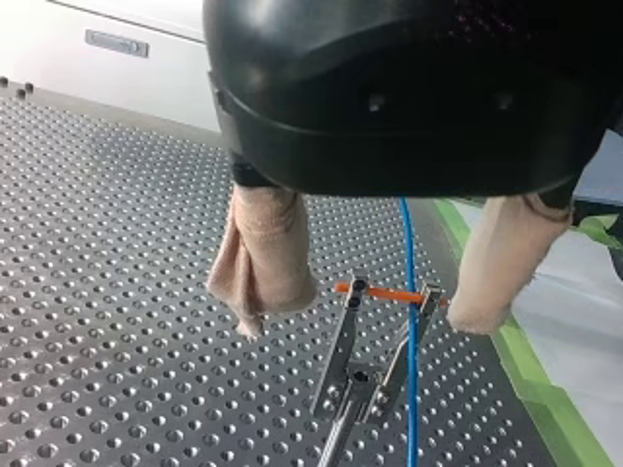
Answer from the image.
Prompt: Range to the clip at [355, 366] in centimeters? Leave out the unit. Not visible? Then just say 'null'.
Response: 21.7

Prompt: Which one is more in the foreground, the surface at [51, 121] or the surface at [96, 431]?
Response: surface at [96, 431]

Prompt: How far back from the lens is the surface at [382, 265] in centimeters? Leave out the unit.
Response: 59.4

